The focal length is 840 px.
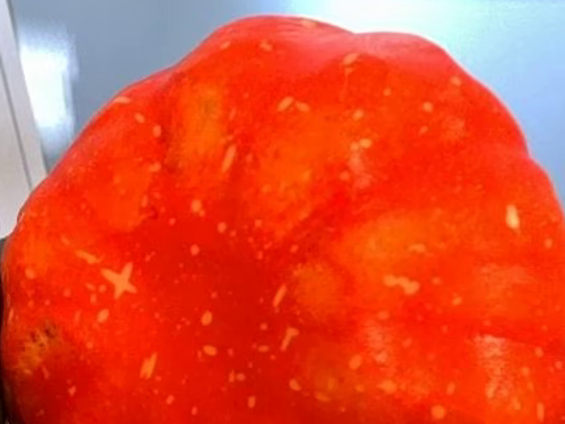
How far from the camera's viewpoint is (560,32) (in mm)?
569

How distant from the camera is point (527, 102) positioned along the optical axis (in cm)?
60.9

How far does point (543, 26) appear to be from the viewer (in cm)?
56.5

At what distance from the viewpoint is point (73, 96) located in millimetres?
593

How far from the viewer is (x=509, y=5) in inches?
21.74

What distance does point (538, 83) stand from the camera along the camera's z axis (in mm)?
596

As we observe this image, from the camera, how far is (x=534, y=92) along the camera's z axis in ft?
1.981

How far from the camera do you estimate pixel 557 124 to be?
0.625m

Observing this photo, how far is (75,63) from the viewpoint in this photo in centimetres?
57.2
